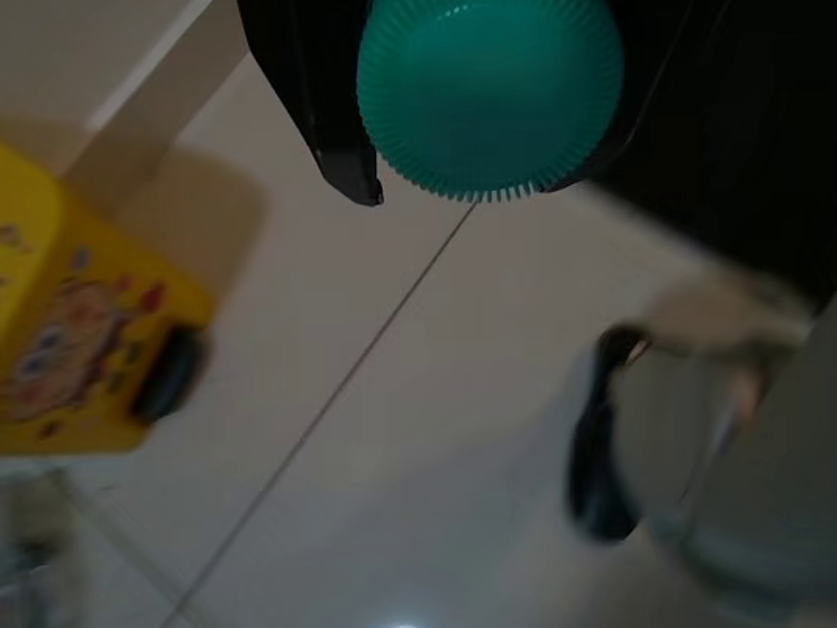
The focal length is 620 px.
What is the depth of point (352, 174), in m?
0.088
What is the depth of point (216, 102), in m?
0.651
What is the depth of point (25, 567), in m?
0.489
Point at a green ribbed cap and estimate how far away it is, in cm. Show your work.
Position in the image: (489, 53)
Edges: (368, 22), (617, 100)
Size in pixels = sqrt((617 - 368)^2 + (100 - 22)^2) = 261 px
Physical size ≈ 2.9 cm
Distance = focal length * physical size / size in pixels = 620 * 2.9 / 261 = 6.9 cm
